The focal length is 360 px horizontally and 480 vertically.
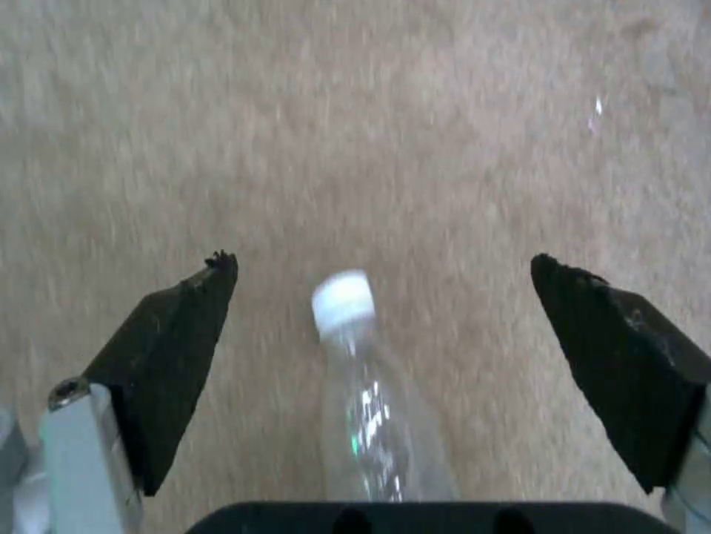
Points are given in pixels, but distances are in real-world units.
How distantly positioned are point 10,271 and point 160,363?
0.148 meters

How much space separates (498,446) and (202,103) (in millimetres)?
234

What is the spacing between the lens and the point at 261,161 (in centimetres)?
21.3

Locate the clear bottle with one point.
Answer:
[370, 401]

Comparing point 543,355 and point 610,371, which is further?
point 543,355

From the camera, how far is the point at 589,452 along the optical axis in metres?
0.231

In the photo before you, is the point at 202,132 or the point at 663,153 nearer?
the point at 202,132

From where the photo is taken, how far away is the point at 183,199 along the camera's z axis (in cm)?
19.4

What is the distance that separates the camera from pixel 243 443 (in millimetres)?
176

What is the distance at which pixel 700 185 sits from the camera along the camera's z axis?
33.1cm

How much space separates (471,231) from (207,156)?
17.2 cm

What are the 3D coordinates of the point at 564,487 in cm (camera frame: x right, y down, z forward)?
(12.9, 10.3, 22.0)

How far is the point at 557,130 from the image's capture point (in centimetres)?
29.5

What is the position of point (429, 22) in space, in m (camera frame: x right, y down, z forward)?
(0.057, -0.145, 0.283)

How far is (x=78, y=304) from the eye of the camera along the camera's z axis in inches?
6.68

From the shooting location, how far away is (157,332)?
0.079 metres

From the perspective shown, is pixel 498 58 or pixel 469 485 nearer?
pixel 469 485

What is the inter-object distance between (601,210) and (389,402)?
23.0 centimetres
